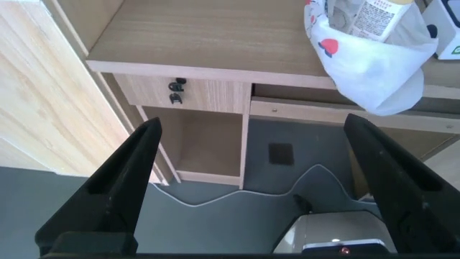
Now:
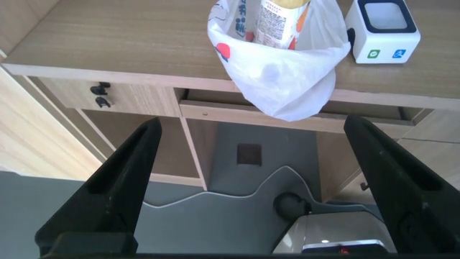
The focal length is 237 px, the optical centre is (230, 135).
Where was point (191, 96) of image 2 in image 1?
[258, 93]
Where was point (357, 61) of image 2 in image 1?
[440, 57]
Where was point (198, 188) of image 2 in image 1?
[234, 186]
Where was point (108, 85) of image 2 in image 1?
[184, 82]
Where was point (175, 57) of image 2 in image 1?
[256, 53]
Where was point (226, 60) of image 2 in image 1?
[330, 56]
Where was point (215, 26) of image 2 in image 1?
[326, 22]
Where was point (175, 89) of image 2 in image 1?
[252, 85]
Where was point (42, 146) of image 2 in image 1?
[90, 144]
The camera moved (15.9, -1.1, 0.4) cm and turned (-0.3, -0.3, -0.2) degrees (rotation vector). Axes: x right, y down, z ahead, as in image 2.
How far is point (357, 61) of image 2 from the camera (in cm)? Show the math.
Same point in image 1: (440, 57)
Lens distortion: small
Without the rotation = (440, 57) rotated by (0.3, 0.3, 0.2) degrees = (443, 56)
Parallax in x = 443 - 357 = 86 px
Pixels from centre = 443 - 230 = 213 px
Depth = (focal length × move right - pixels from centre × move ahead) / parallax = (237 × 15.9 - 213 × 0.4) / 86 = (3768.3 - 85.2) / 86 = 3683.1 / 86 = 42.8 cm
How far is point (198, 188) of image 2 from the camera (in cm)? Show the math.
Same point in image 1: (234, 186)
Lens distortion: small
Without the rotation = (234, 186) rotated by (0.3, 0.3, 0.2) degrees = (235, 185)
Parallax in x = 235 - 198 = 37 px
Pixels from centre = 235 - 230 = 5 px
Depth = (focal length × move right - pixels from centre × move ahead) / parallax = (237 × 15.9 - 5 × 0.4) / 37 = (3768.3 - 2) / 37 = 3766.3 / 37 = 101.8 cm
